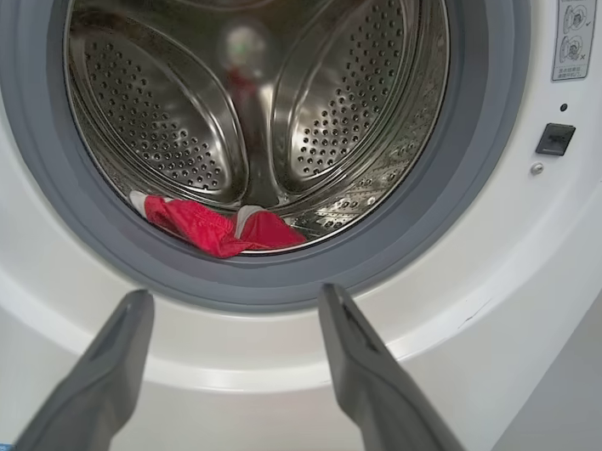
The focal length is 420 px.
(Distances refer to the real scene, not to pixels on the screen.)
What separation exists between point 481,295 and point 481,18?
0.202 metres

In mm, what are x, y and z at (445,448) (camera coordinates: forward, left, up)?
(63, -21, -33)

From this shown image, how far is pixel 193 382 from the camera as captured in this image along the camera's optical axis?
341 millimetres

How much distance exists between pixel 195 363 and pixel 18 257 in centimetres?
16.5

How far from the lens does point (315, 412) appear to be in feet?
1.254

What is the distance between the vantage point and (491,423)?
44.0 cm

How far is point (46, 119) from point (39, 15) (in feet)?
0.184

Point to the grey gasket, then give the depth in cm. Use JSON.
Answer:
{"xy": [77, 194], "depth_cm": 25.2}

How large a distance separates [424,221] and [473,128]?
0.070m

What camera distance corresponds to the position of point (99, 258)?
280 millimetres

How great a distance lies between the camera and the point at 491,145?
0.941ft

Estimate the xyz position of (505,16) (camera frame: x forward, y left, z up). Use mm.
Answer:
(243, -113, 116)

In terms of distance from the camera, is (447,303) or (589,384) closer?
(447,303)

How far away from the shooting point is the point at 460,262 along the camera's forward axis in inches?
13.32

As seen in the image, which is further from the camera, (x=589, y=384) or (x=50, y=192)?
(x=589, y=384)

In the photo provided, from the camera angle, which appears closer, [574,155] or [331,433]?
[574,155]

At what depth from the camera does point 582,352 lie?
2.611 ft

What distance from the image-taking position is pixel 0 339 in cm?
27.8
